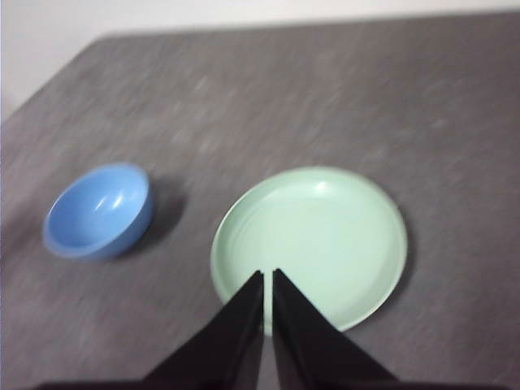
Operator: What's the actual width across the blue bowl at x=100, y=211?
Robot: 13.6 centimeters
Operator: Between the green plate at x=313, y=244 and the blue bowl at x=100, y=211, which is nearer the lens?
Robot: the green plate
